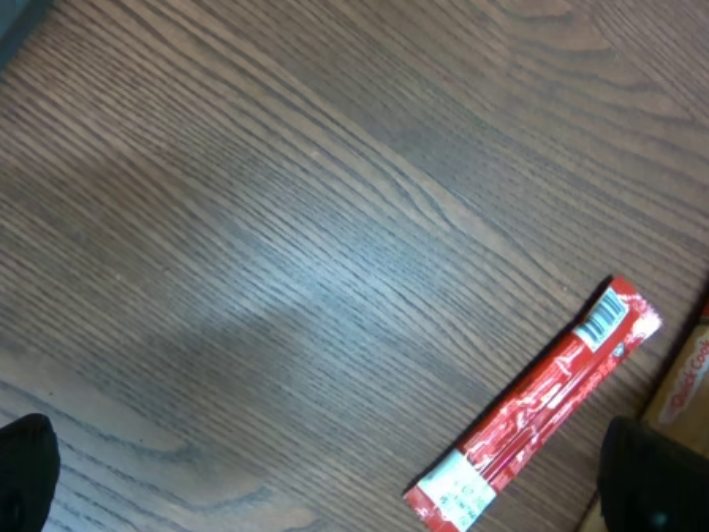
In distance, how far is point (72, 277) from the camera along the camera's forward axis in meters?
0.203

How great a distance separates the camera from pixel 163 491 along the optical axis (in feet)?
0.694

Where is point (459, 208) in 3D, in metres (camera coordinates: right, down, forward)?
(0.050, -0.028, 0.253)

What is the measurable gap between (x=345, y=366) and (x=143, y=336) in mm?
89

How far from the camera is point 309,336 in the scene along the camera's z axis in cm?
23.0

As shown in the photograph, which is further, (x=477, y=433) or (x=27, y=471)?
(x=477, y=433)

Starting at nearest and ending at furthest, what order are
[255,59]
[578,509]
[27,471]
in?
[27,471]
[255,59]
[578,509]

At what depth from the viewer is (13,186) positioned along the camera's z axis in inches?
7.75

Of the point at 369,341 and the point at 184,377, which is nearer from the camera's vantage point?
the point at 184,377

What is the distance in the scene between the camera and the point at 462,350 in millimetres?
252

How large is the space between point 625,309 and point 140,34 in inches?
10.40

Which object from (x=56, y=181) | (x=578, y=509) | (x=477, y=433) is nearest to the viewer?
(x=56, y=181)

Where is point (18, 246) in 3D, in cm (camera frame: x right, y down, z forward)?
(-13.5, -0.8, 19.7)

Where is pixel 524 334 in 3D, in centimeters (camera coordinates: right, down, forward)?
(8.4, 3.4, 26.1)

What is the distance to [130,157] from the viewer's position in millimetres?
210

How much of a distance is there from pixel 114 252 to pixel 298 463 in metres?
0.121

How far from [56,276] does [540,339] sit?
8.88 inches

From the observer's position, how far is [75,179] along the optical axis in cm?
20.4

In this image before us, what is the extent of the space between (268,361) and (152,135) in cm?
10.9

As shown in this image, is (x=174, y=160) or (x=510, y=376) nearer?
(x=174, y=160)

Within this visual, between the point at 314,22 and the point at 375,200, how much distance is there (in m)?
0.086

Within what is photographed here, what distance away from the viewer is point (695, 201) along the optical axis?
0.964ft

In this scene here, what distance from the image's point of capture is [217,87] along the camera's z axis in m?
0.221
